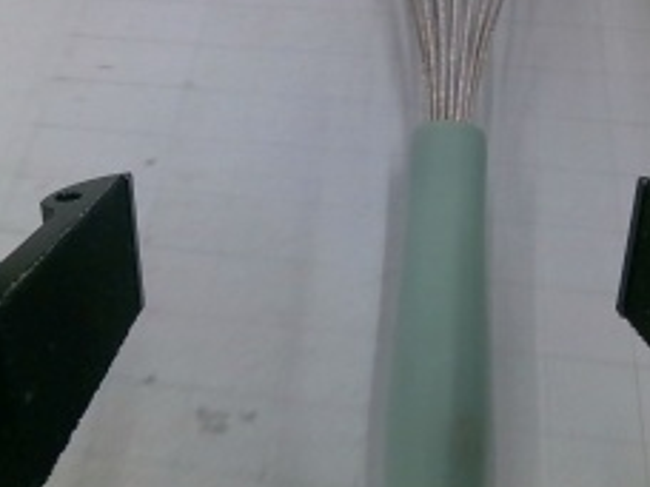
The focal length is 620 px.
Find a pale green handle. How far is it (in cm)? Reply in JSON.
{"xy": [434, 477], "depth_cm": 13.7}
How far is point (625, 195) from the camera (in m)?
0.190
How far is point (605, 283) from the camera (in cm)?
17.8
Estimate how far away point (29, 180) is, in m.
0.202
